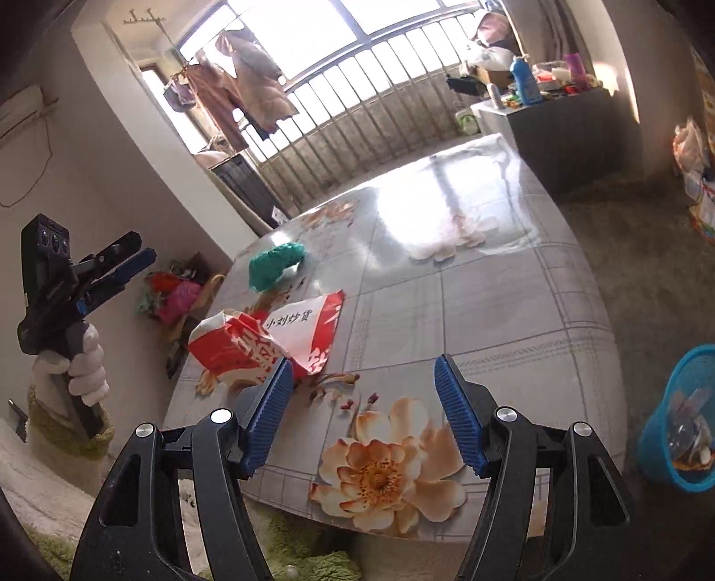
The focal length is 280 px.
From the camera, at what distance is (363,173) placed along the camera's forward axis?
2.194 metres

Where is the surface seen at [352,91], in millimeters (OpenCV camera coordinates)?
(-110, -1562, 1686)

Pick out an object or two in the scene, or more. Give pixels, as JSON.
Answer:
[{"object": "bright blue mesh basket", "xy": [688, 402]}]

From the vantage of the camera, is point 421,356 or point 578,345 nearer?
point 578,345

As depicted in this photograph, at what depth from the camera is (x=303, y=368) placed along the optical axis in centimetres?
29.1

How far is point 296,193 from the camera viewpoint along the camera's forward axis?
7.818 ft

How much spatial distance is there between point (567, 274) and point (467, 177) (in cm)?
25.1

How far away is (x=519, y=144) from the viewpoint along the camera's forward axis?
0.717 metres

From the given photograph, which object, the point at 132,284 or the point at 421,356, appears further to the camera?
the point at 132,284

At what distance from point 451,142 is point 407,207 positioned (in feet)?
5.865

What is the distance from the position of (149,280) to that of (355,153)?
181.2cm

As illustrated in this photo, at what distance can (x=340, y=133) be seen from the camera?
6.454 ft

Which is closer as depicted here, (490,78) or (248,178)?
(490,78)

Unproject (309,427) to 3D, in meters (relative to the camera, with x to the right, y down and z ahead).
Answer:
(-0.056, 0.130, 0.242)

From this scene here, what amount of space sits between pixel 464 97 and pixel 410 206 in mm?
1937

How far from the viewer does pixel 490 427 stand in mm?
69

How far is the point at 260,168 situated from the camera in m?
2.203

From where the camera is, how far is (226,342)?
0.250 m
